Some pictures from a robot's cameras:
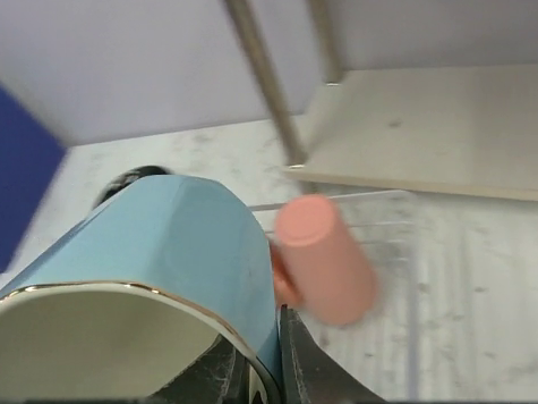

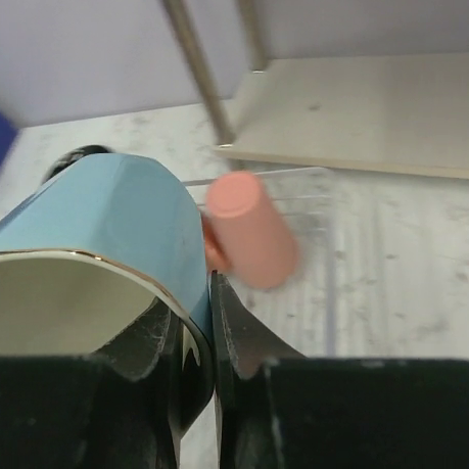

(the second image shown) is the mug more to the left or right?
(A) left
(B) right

A

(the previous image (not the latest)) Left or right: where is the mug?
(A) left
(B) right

A

